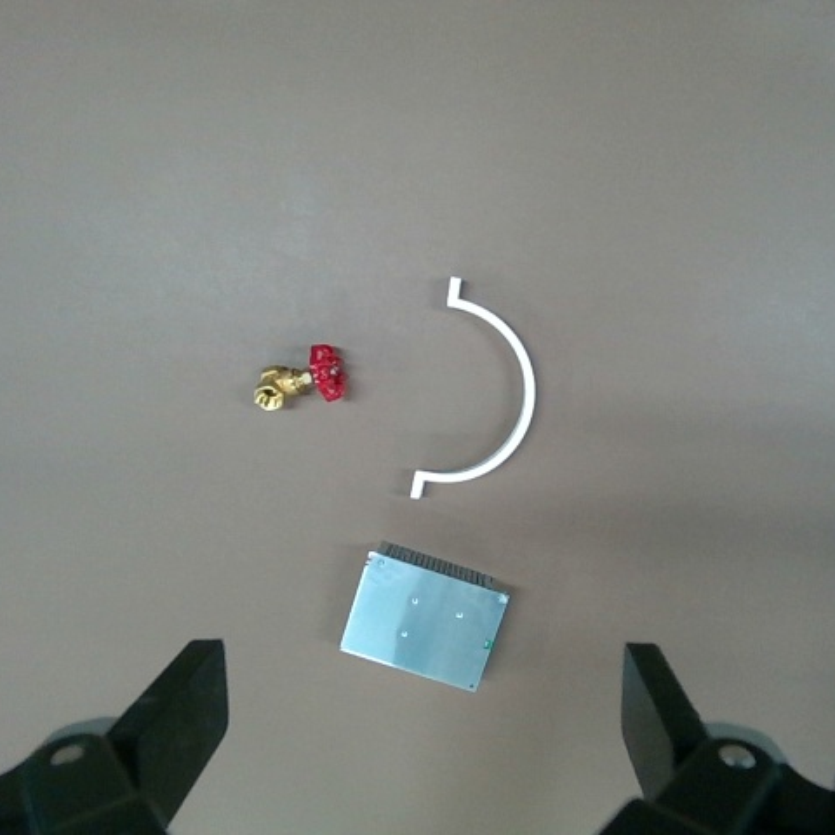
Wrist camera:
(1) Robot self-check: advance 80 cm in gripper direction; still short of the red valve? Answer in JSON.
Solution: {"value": false}
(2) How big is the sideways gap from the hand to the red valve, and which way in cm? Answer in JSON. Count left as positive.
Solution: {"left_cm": 10.8}
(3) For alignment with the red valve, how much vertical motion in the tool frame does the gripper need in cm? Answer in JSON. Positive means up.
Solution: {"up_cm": 7.3}
